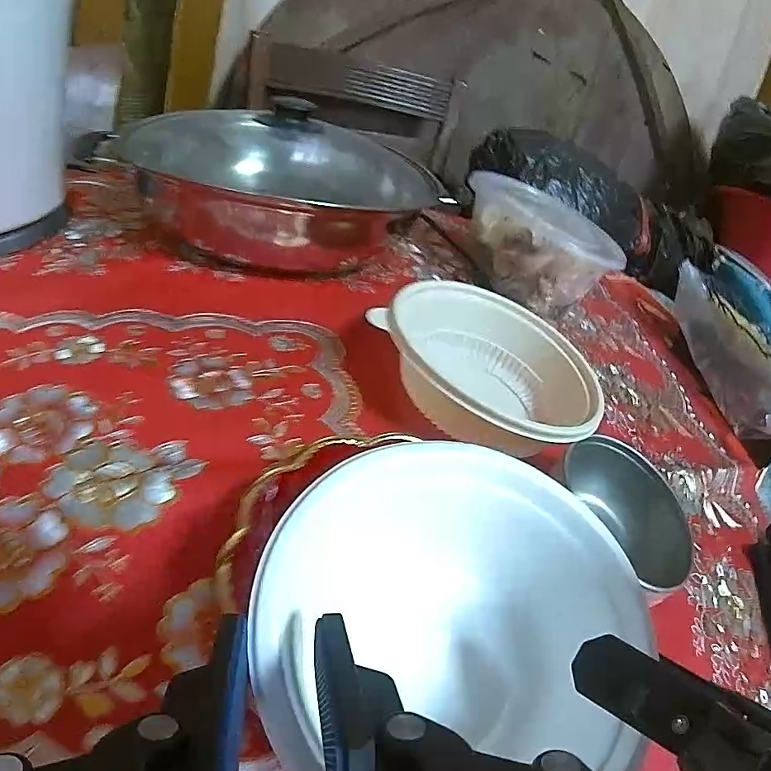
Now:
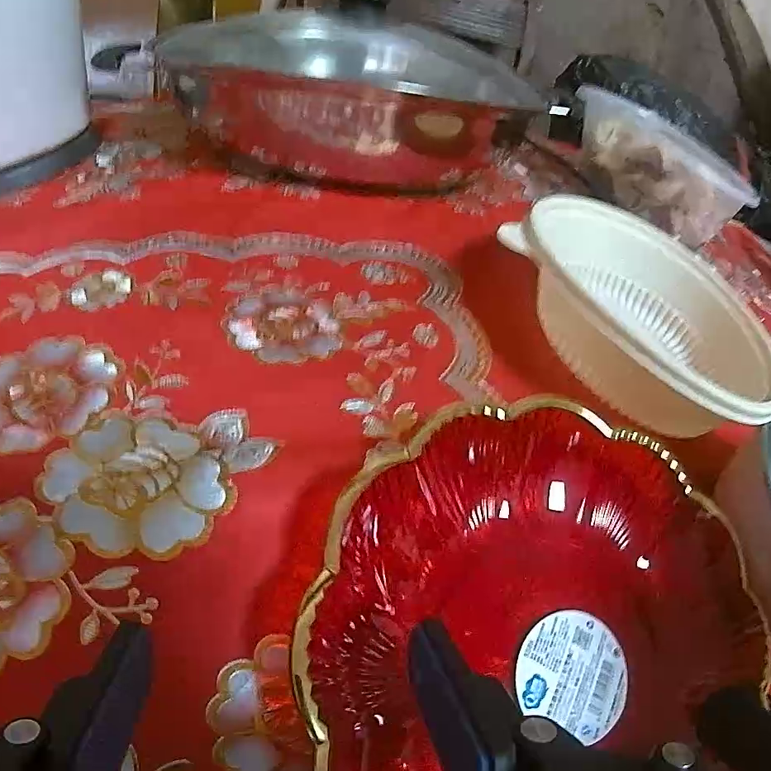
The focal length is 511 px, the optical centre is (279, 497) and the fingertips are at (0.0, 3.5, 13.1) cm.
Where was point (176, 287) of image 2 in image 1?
[135, 351]
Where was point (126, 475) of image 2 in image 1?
[104, 481]
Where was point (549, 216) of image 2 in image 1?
[414, 299]
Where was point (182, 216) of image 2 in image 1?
[138, 294]
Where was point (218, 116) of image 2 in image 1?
[169, 209]
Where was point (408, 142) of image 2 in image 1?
[315, 239]
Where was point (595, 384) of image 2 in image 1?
[437, 422]
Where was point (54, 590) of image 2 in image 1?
[56, 553]
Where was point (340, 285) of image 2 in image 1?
[253, 353]
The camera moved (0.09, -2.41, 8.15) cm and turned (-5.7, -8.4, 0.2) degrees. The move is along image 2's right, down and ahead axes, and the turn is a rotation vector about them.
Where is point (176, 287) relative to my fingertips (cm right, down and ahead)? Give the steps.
In image 1: (135, 351)
Lens distortion: too large to triangulate
Estimated depth: about 20.7 cm
Right of the camera: about -4.5 cm
Down from the camera: about -9.2 cm
Offset = (right, down, depth) - fingertips = (-4.5, -9.2, 20.7) - (0.0, 3.5, 13.1) = (-4.5, -12.7, 7.6) cm
Between the fingers? no
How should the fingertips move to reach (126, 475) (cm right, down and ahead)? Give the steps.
In image 1: (104, 481)
Lens distortion: too large to triangulate
Estimated depth: about 15.9 cm
Right of the camera = (x - centre x) * depth / focal length = (126 - 279) * 15.9 / 511 = -4.8 cm
Down from the camera = (y - centre y) * depth / focal length = (475 - 497) * 15.9 / 511 = -0.7 cm
Offset = (right, down, depth) - fingertips = (-4.8, -0.7, 15.9) - (0.0, 3.5, 13.1) = (-4.8, -4.2, 2.8) cm
Between the fingers? no
